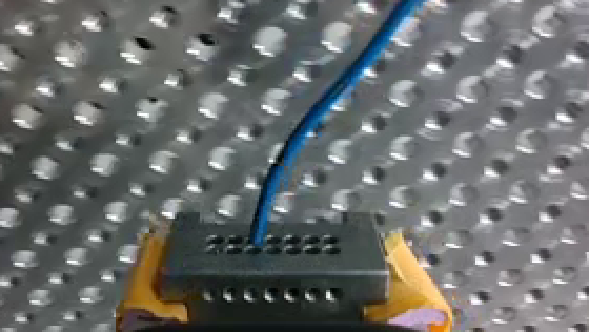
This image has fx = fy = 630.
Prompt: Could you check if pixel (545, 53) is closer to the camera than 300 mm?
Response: yes

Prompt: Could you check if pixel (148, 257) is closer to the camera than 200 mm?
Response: yes

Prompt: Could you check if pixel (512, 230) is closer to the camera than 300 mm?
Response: yes

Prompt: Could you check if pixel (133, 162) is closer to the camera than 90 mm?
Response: no

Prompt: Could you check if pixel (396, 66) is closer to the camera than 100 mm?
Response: no

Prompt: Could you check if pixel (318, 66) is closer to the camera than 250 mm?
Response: yes

